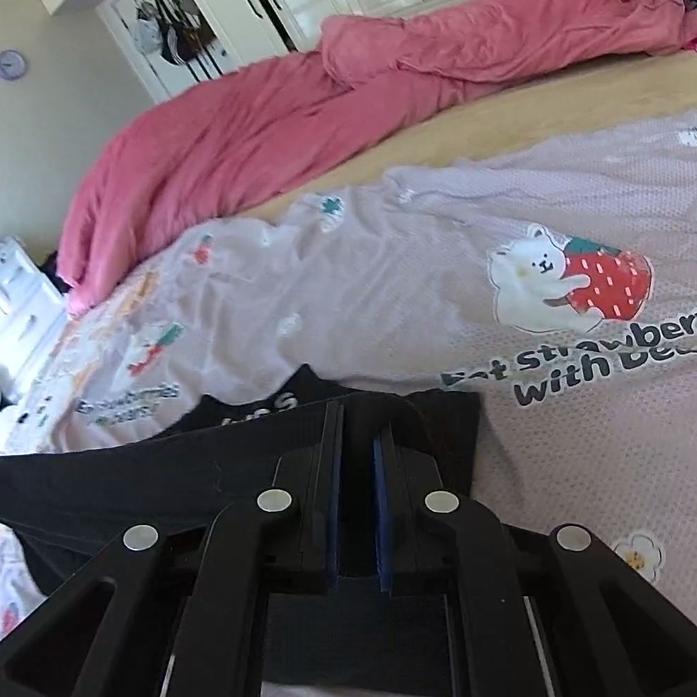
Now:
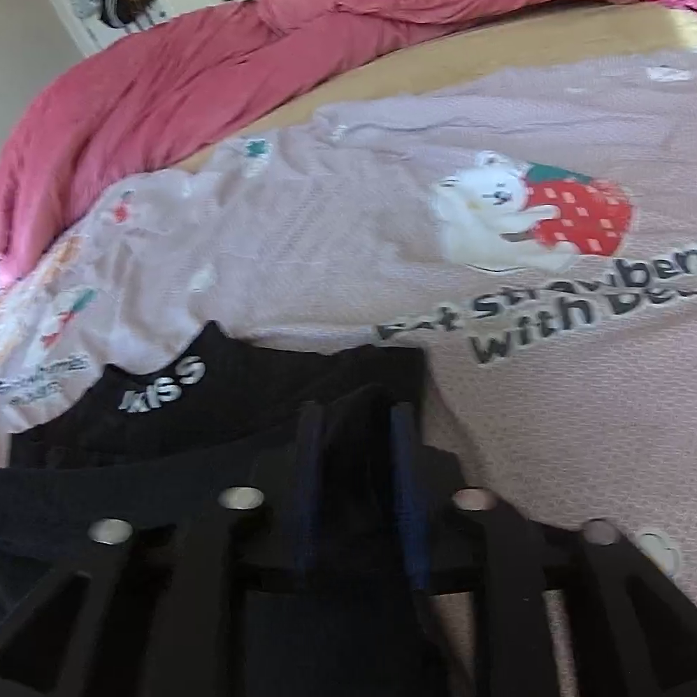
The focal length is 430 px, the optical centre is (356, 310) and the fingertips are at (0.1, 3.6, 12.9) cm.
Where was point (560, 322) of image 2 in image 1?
[584, 374]
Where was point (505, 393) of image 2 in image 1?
[539, 428]
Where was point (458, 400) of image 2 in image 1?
[504, 433]
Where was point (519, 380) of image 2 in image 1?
[550, 418]
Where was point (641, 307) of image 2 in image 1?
[647, 363]
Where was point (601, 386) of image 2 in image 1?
[611, 423]
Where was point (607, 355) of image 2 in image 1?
[617, 400]
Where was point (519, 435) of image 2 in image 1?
[548, 459]
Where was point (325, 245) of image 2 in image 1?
[398, 302]
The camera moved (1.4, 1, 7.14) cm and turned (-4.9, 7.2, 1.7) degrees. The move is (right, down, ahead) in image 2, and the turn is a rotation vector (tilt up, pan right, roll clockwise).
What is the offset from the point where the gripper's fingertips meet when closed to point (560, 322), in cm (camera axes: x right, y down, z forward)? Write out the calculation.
Same point in image 1: (584, 374)
Lens distortion: too large to triangulate
Depth ≈ 21.0 cm
Right of the camera ≈ 10.8 cm
Down from the camera ≈ 0.6 cm
Offset = (right, down, depth) − fingertips = (10.8, 0.6, 21.0) − (0.1, 3.6, 12.9) = (10.7, -3.0, 8.1) cm
Between the fingers? no
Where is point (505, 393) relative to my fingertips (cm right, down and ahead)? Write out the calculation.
Same point in image 1: (539, 428)
Lens distortion: too large to triangulate
Depth ≈ 20.3 cm
Right of the camera ≈ 7.4 cm
Down from the camera ≈ 4.1 cm
Offset = (right, down, depth) − fingertips = (7.4, 4.1, 20.3) − (0.1, 3.6, 12.9) = (7.3, 0.5, 7.4) cm
Between the fingers? no
